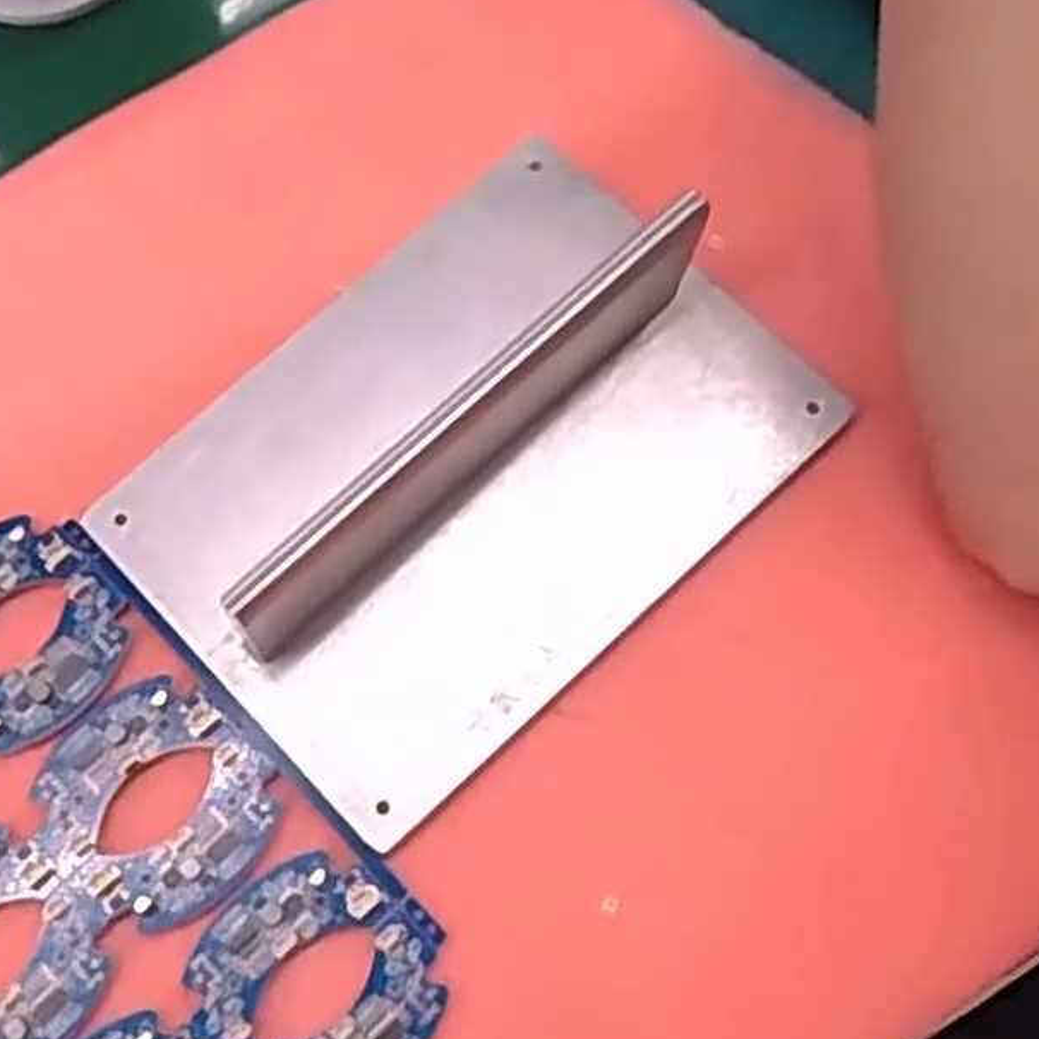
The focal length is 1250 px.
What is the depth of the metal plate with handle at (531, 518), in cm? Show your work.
Edge pixels: (229, 694), (697, 270)
Actual size ~ 18.4 cm
Apparent size = sqrt((697 - 229)**2 + (694 - 270)**2) = 632 px
Depth = focal length * actual size / apparent size = 1250 * 18.4 / 632 = 36.4 cm
